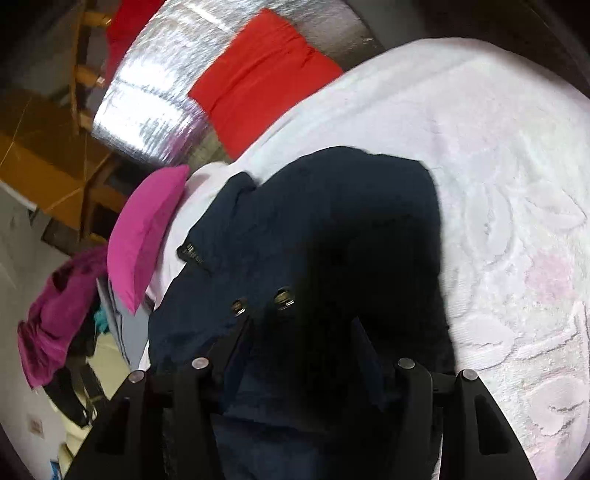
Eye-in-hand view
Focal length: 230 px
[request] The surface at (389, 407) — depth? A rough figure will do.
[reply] That's 0.06 m.
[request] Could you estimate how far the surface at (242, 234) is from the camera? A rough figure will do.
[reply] It's about 0.24 m away.
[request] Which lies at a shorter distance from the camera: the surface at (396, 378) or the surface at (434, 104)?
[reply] The surface at (396, 378) is nearer.
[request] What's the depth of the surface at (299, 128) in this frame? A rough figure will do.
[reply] Maybe 0.36 m.
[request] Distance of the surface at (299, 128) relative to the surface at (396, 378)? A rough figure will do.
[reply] I'd say 0.40 m.
